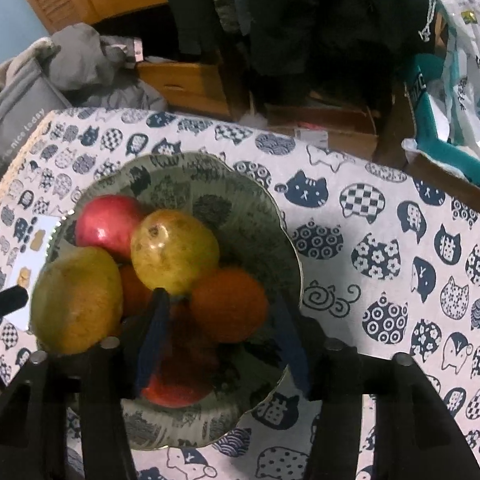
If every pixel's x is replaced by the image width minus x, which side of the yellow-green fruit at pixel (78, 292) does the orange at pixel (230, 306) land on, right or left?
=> Left
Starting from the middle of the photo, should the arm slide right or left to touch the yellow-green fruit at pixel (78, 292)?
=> Left
